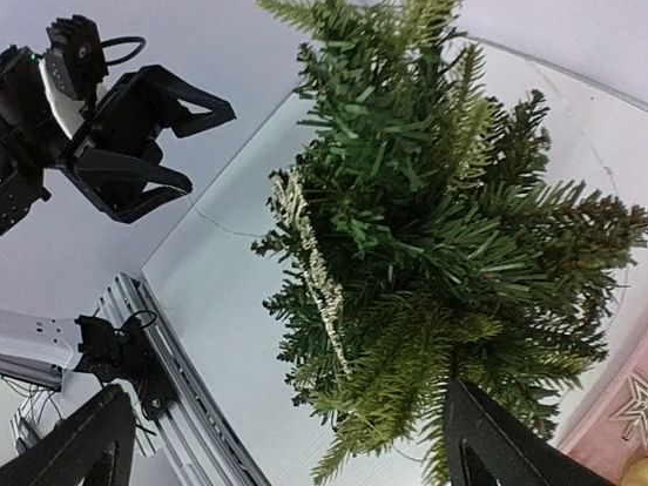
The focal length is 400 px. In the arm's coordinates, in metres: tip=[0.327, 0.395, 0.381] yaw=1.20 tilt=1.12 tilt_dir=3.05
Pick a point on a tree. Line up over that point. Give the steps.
Tree: at (433, 254)
Where the gripper would land: (462, 417)
Error right in the image ≈ 0.034 m (measured in the arm's xy plane; from this camera angle, the point appears left of the landing spot)
Error up in the image ≈ 0.066 m
Image right, in the arm's axes = (cos(yaw), sin(yaw)) = (cos(1.20), sin(1.20)) = (0.362, 0.932)
Image up, in the arm's axes = (-sin(yaw), cos(yaw)) = (-0.932, 0.362)
Move = error right × image right + error up × image up = 0.034 × (0.362, 0.932) + 0.066 × (-0.932, 0.362) = (-0.049, 0.056) m
Target = tip + move = (0.327, 0.395) + (-0.049, 0.056) = (0.278, 0.451) m
Length of the move = √((-0.049)² + 0.056²) = 0.074 m
Lined up to begin with (within 0.02 m)? 0.074 ≥ 0.02, so no
